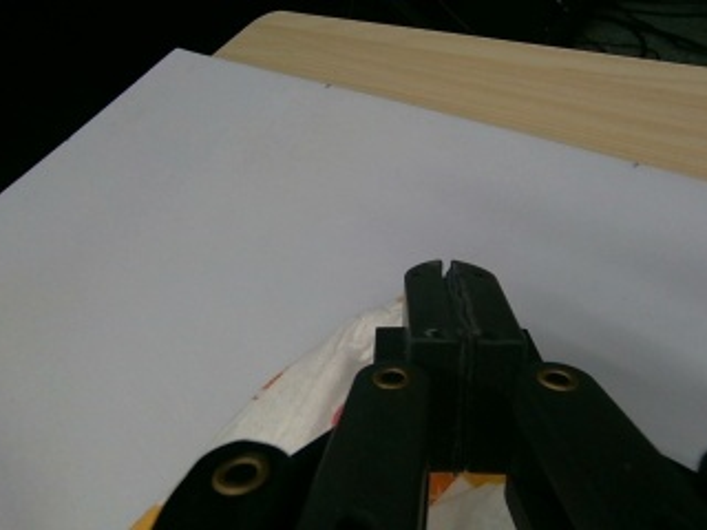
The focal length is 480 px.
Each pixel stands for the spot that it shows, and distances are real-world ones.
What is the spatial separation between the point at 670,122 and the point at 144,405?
0.940ft

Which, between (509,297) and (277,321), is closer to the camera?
(509,297)

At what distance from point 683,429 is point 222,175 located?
0.270 m

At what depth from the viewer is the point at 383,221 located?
23.3 centimetres

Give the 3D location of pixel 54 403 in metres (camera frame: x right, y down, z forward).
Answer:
(-0.143, 0.067, 0.244)

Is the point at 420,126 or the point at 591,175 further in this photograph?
the point at 420,126

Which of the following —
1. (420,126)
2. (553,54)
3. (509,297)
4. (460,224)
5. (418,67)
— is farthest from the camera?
(418,67)

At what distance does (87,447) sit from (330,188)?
0.539 ft

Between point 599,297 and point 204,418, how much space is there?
0.164m

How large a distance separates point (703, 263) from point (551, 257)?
0.053 meters

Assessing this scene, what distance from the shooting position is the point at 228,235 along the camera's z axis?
0.886 ft

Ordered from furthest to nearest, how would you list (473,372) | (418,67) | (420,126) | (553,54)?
(418,67) > (553,54) > (420,126) > (473,372)

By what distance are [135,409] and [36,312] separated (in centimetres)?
11.8

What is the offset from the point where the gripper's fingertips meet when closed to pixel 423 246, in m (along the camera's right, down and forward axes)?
(0.012, -0.015, 0.103)

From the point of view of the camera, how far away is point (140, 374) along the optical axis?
0.234 m

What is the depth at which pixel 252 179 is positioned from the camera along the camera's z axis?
29.1 cm

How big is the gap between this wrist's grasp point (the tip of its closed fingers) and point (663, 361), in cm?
9.5

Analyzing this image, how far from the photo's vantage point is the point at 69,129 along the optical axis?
0.485 meters

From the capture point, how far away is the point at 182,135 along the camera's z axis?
35.4 centimetres

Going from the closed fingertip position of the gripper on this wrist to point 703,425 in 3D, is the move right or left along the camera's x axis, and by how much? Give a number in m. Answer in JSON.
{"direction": "right", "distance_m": 0.086}

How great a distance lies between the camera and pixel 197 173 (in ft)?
1.041

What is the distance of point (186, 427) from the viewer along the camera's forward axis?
204 mm

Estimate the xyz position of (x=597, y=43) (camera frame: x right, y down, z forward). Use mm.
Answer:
(660, -602, 1237)

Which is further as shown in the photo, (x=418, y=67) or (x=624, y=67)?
(x=418, y=67)

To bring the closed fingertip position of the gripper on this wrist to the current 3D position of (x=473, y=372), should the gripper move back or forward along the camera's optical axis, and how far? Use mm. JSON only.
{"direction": "back", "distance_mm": 34}

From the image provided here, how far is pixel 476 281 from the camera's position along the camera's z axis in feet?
0.325

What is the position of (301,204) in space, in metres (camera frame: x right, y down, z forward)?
(-0.027, -0.033, 0.262)
